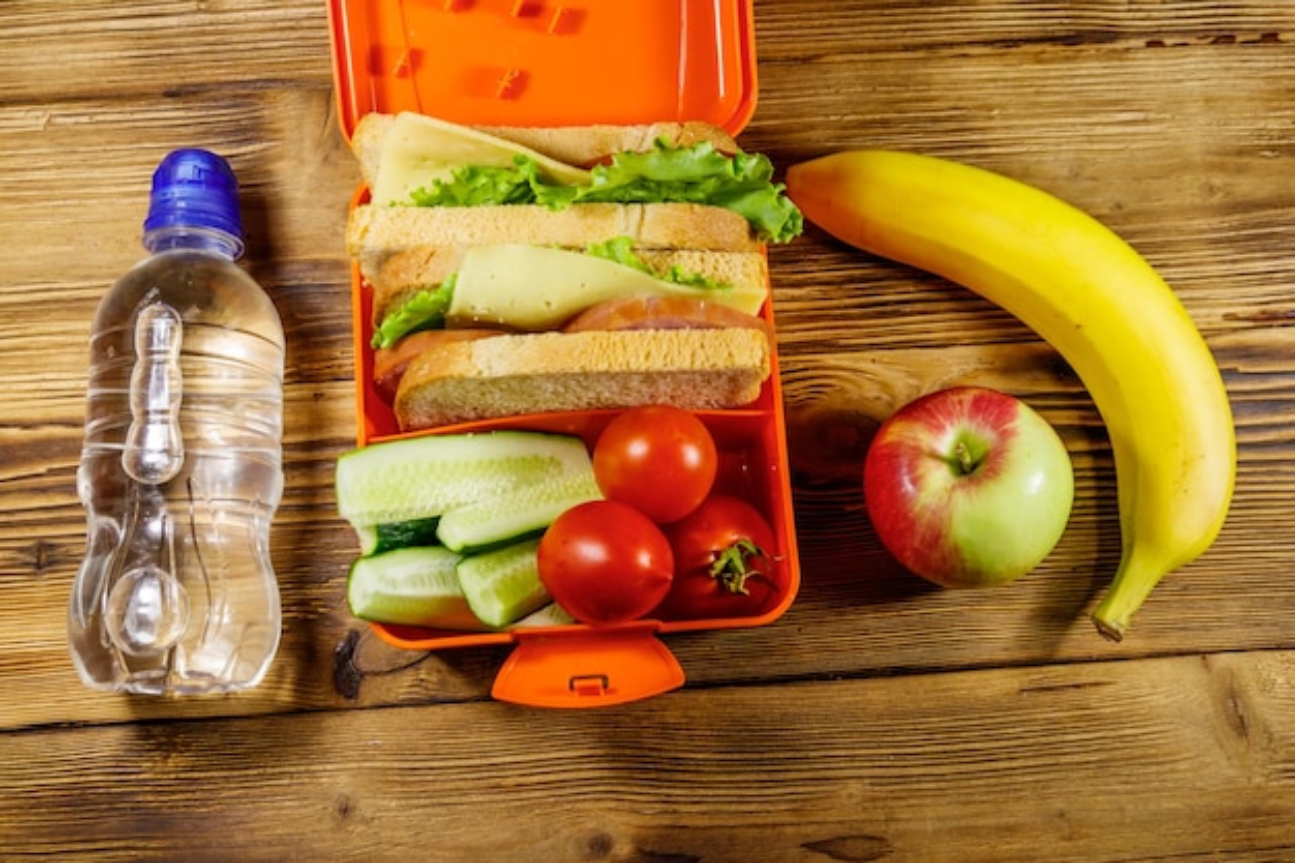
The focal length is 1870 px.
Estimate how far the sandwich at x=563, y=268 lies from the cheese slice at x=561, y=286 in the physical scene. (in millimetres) That's roughly 6 millimetres.
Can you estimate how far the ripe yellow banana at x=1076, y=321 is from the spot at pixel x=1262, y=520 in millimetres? About 96 millimetres, straight-line.
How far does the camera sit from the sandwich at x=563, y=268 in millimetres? Roughly 565 millimetres from the viewpoint.
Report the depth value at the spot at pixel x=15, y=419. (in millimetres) The depth is 619 millimetres.
